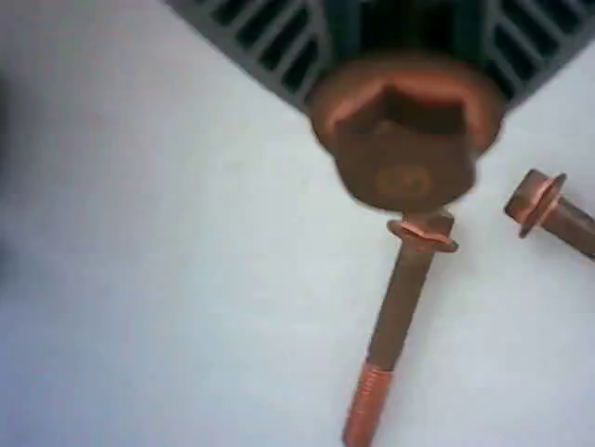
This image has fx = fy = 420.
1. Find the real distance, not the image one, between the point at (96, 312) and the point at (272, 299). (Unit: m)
0.103 m
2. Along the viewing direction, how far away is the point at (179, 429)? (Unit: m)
0.243 m
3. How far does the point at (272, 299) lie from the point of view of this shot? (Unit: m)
0.261 m
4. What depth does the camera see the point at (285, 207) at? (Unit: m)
0.269 m
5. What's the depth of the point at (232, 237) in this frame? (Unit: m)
0.262 m
